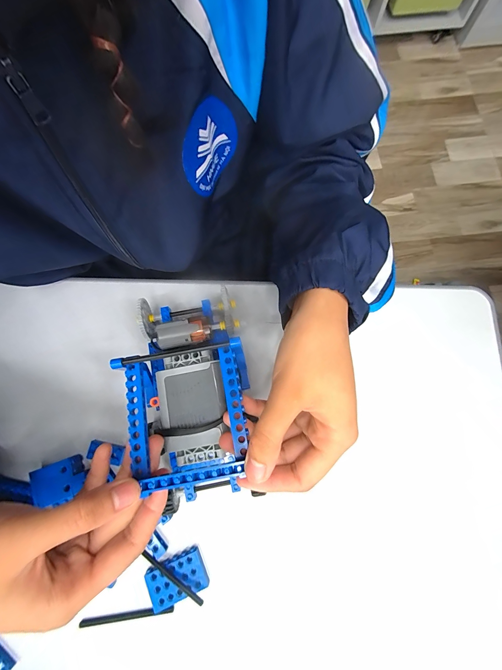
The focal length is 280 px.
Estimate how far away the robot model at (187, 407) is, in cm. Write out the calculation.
Opposite edges: (148, 304), (188, 501)
Physical size ≈ 16.1 cm
Size in pixels = √((188 − 148)² + (501 − 304)²) = 201 px
Distance = focal length × physical size / size in pixels = 280 × 16.1 / 201 = 22.4 cm
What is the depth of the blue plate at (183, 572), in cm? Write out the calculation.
Opposite edges: (148, 592), (205, 566)
Physical size ≈ 5.3 cm
Size in pixels = √((205 − 148)² + (592 − 566)²) = 63 px
Distance = focal length × physical size / size in pixels = 280 × 5.3 / 63 = 23.6 cm
